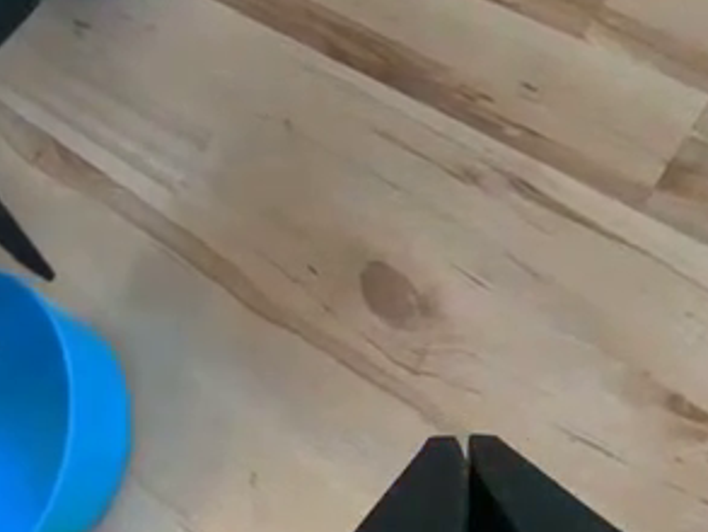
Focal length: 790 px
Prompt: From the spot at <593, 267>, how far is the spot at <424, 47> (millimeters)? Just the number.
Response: 109

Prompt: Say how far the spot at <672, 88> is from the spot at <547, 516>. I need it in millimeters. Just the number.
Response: 218

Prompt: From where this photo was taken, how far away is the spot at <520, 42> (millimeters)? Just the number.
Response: 286

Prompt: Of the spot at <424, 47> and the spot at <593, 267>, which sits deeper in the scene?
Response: spot at <424, 47>

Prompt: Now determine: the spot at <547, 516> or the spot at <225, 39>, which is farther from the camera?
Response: spot at <225, 39>

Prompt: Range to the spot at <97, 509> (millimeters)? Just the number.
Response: 303

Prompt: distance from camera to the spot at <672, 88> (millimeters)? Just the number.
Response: 258

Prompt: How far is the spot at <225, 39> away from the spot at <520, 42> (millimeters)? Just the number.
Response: 129

